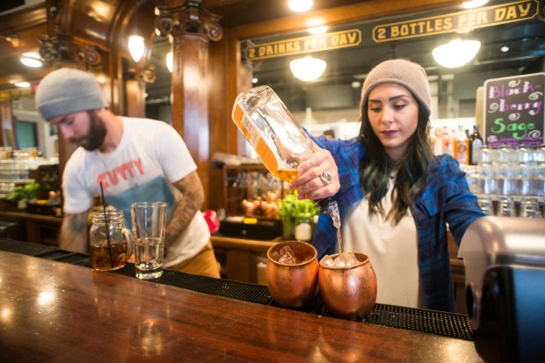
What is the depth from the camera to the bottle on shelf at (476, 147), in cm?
306.2
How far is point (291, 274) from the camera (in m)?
0.80
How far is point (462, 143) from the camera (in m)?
3.15
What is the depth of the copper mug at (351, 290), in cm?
74.6
